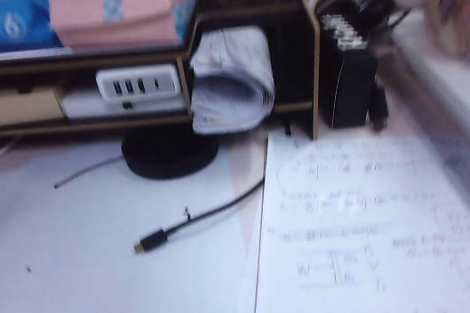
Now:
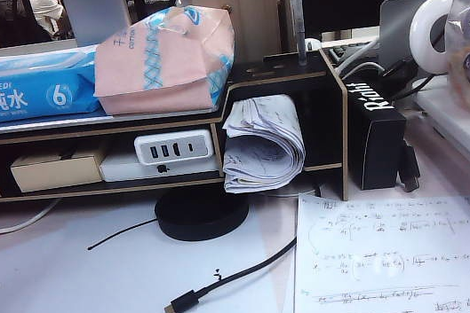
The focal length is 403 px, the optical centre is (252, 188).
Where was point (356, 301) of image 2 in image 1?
[319, 238]
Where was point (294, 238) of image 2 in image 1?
[262, 178]
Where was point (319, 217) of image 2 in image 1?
[288, 157]
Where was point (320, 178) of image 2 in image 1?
[290, 116]
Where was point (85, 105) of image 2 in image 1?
[41, 37]
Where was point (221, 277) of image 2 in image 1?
[190, 216]
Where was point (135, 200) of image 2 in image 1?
[101, 138]
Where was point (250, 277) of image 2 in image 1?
[219, 216]
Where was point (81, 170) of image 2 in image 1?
[41, 106]
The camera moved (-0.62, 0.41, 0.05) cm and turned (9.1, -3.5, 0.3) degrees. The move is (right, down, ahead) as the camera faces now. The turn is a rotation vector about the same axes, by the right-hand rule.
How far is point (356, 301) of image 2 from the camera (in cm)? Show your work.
In image 1: (319, 238)
Lens distortion: small
With the camera's turn undone = (319, 238) rotated by (-9.1, 3.5, -0.3) degrees = (348, 306)
Shift in x = 348 - 356 = -8 px, too small to triangulate
Depth by eye ≈ 30.5 cm
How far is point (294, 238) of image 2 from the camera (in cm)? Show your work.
In image 1: (262, 178)
Lens distortion: small
With the camera's turn undone = (262, 178) rotated by (-9.1, 3.5, -0.3) degrees = (287, 242)
Shift in x = 287 - 294 = -7 px, too small to triangulate
Depth by eye ≈ 37.8 cm
